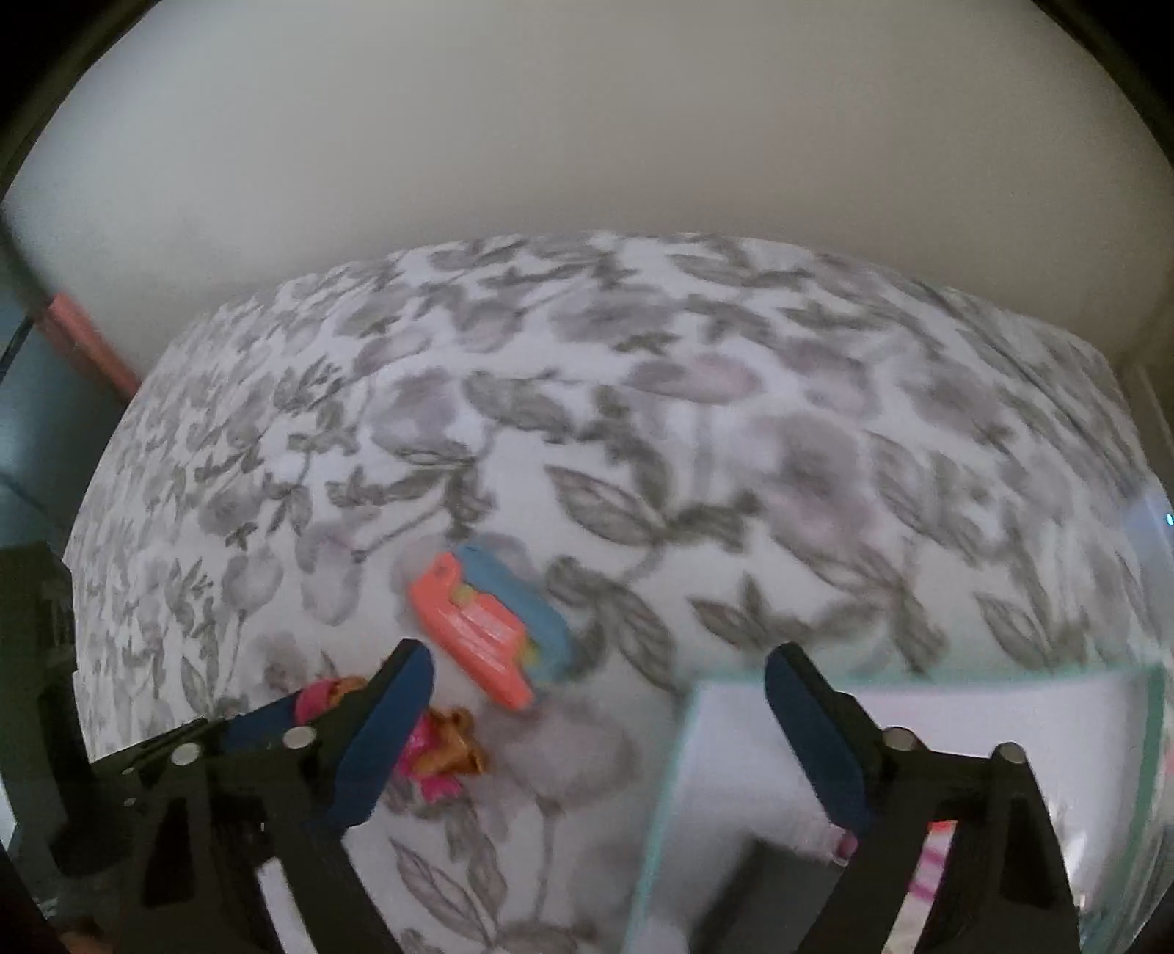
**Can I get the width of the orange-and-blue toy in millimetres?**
41 mm

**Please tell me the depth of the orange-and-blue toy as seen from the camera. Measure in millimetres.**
163 mm

